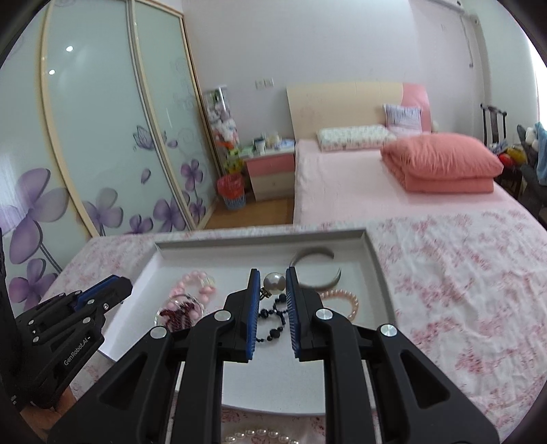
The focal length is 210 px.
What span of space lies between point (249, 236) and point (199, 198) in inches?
66.91

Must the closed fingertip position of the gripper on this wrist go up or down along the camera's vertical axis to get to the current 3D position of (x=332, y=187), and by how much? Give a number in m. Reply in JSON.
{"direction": "up", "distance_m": 0.219}

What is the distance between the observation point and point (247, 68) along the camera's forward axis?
1.65 meters

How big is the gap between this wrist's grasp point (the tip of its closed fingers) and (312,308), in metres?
0.05

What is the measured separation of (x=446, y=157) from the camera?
737 millimetres

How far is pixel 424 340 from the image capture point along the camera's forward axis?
13.9 cm

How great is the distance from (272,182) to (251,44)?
1438mm

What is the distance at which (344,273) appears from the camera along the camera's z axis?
0.771ft

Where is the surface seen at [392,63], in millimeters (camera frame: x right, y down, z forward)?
(1181, -1564, 1385)

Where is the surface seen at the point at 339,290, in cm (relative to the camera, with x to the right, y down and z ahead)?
(7.2, 7.5, 21.2)

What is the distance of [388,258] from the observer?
0.787 feet

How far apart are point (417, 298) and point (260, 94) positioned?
211.0 centimetres

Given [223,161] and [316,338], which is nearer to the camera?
[316,338]

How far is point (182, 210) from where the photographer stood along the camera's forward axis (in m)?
1.58

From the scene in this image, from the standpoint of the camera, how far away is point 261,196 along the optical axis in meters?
2.02

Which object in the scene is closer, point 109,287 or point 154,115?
point 109,287

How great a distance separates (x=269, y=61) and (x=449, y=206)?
6.229 feet

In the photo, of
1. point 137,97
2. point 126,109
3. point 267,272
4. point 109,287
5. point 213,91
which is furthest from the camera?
point 213,91

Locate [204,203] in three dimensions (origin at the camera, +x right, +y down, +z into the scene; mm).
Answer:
(-651, -174, 1920)

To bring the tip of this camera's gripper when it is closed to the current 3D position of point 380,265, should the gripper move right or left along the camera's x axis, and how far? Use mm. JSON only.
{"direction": "right", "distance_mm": 108}

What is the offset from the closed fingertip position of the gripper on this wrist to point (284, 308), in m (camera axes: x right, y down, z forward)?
(0.011, 0.057, 0.082)

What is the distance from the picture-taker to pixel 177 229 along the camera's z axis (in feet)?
4.97

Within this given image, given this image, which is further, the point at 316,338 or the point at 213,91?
the point at 213,91

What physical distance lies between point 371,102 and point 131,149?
79.95 inches

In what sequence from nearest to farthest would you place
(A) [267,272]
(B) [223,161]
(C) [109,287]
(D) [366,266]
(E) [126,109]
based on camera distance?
(C) [109,287] < (D) [366,266] < (A) [267,272] < (E) [126,109] < (B) [223,161]

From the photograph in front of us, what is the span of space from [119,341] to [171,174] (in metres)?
1.45

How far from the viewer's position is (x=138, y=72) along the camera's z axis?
966 mm
